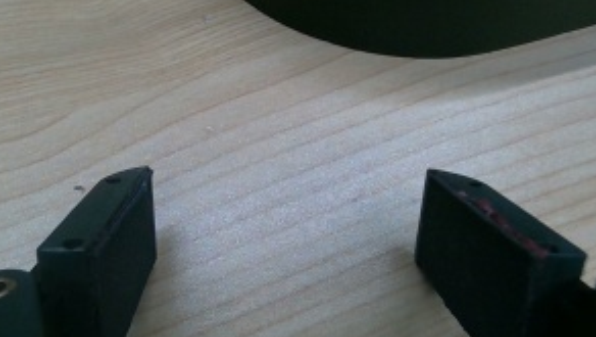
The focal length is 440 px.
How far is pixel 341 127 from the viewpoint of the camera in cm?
12.8

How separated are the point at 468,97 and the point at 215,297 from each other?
94 mm

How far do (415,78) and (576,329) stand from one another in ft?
0.29

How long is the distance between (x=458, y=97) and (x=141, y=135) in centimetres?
9.3

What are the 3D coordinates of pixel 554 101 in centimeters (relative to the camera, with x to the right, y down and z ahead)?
(7.5, -2.0, 14.1)

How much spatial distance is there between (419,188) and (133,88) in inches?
3.36

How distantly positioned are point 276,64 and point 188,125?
0.04m

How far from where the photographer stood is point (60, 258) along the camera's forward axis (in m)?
0.06

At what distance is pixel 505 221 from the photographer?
2.97 inches

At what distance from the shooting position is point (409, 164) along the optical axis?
12.4 cm

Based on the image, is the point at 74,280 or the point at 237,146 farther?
the point at 237,146

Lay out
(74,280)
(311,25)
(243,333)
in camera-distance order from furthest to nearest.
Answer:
(311,25) → (243,333) → (74,280)

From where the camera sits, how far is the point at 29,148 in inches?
4.46

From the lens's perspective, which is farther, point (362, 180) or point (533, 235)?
point (362, 180)

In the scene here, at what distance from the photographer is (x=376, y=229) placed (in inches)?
4.43

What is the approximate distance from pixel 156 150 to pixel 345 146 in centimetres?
5.2

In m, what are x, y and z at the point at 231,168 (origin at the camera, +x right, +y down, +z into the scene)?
(-0.018, 0.000, 0.117)

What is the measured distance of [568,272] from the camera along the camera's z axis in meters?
0.07

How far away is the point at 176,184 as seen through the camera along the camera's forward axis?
11.3cm

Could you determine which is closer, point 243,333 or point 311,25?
point 243,333

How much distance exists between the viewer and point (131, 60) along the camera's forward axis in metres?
0.13

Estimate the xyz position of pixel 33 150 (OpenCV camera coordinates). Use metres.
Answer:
(-0.072, -0.005, 0.113)

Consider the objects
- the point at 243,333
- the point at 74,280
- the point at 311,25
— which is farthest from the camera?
the point at 311,25
